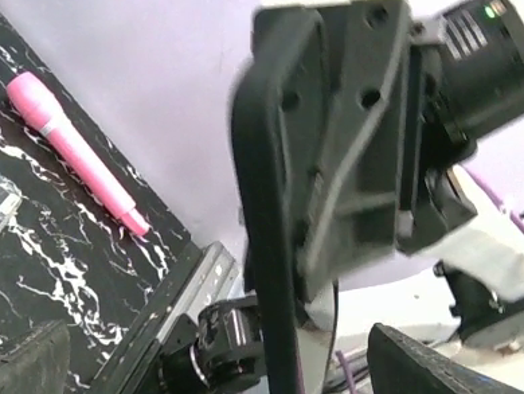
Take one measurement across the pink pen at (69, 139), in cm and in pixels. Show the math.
Physical size: about 23.1 cm
Opposite edges: (13, 79), (148, 225)
Size in the image = sqrt((148 - 13)^2 + (225 - 79)^2) = 199 px
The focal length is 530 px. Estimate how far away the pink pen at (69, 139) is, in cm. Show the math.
Depth = focal length * physical size / size in the image = 530 * 23.1 / 199 = 61.5 cm
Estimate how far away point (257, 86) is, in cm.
12.7
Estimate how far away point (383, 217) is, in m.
0.210
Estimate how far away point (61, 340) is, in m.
0.144
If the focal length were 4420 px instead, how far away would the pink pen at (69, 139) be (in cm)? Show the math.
Depth = focal length * physical size / size in the image = 4420 * 23.1 / 199 = 513.1 cm
